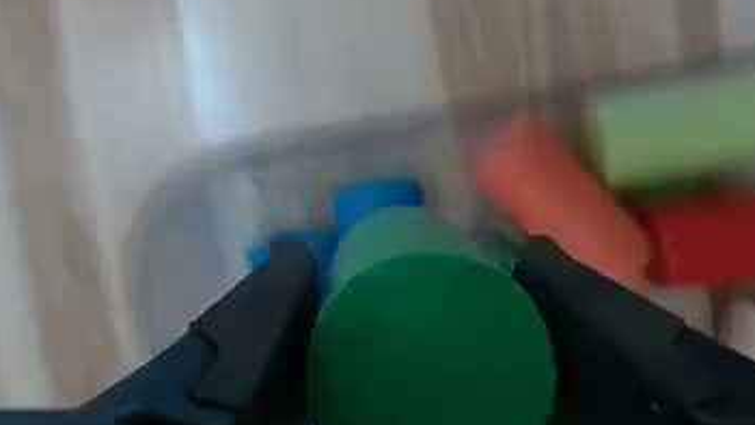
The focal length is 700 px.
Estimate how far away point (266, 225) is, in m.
0.261
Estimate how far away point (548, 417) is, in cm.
8.0
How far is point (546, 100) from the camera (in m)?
0.259
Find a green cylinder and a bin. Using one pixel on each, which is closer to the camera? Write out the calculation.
Green cylinder: pixel (430, 367), depth ≈ 8.0 cm
Bin: pixel (188, 190), depth ≈ 26.0 cm
Comparison: 8.0 < 26.0
Answer: green cylinder
